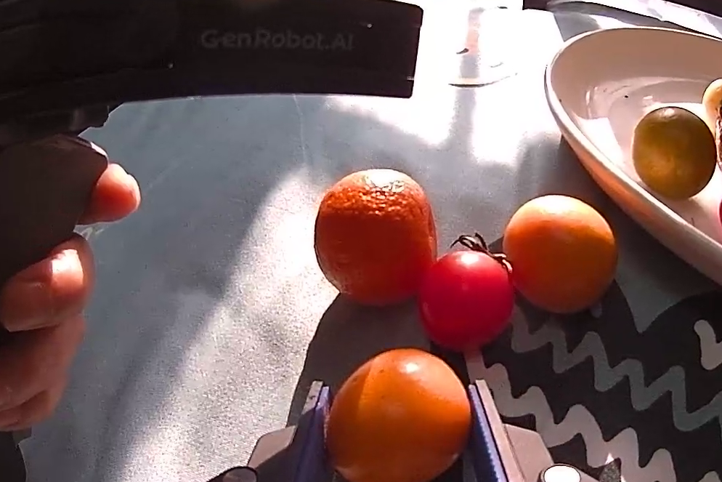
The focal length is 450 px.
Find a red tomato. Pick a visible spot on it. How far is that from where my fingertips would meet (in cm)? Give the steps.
Where the fingertips would meet: at (406, 405), depth ≈ 12.9 cm
Red tomato: at (465, 298), depth ≈ 13.5 cm
Forward = object depth − fingertip depth = 13.5 − 12.9 = 0.6 cm
Right of the fingertips ≈ 1.8 cm
Down from the fingertips ≈ -3.1 cm
Straight-line distance = √(forward² + right² + down²) = √(0.6² + 1.8² + (-3.1)²) = 3.6 cm
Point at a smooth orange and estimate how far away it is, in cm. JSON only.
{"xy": [396, 425], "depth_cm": 10.1}
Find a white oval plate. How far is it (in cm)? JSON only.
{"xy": [607, 94], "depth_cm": 22.6}
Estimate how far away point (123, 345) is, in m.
0.164
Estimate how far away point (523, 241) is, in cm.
13.9
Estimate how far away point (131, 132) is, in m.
0.295
